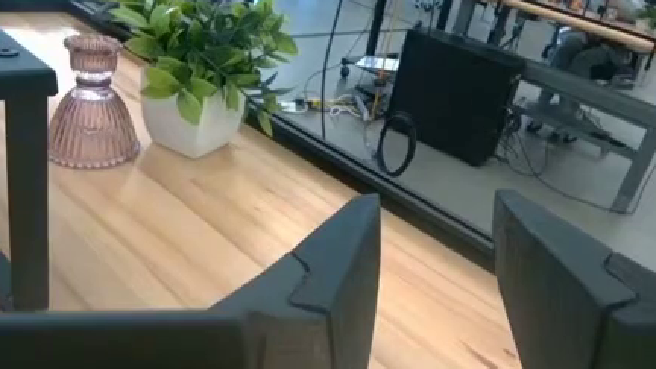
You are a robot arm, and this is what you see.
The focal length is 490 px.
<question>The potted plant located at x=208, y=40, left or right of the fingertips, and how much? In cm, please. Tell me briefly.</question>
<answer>Estimate: 15.7 cm to the left.</answer>
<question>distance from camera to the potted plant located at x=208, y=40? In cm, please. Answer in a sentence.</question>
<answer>Its depth is about 38.4 cm.</answer>
